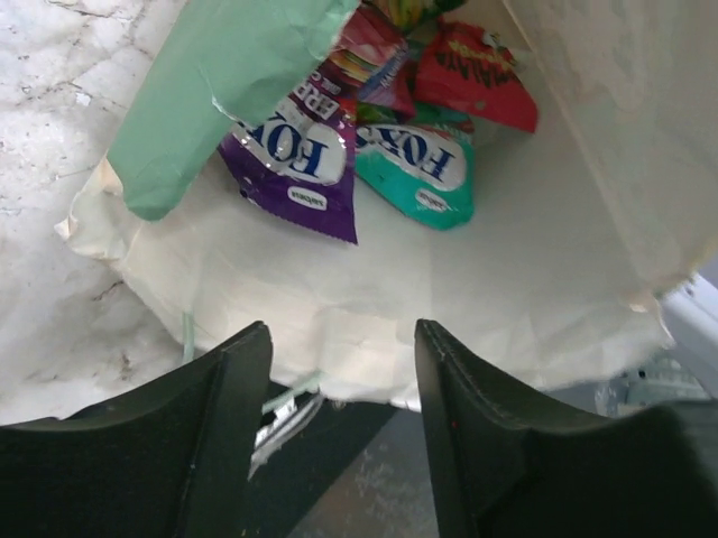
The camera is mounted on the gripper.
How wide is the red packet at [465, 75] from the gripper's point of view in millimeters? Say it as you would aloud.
forty-six millimetres
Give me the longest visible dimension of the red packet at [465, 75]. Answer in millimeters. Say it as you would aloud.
seventy millimetres
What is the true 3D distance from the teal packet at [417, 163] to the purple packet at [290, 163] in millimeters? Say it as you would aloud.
ninety-two millimetres
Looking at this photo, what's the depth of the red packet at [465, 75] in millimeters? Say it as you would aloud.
two hundred ninety-seven millimetres
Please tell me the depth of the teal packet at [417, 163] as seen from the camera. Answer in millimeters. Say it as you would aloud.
two hundred eighty-six millimetres
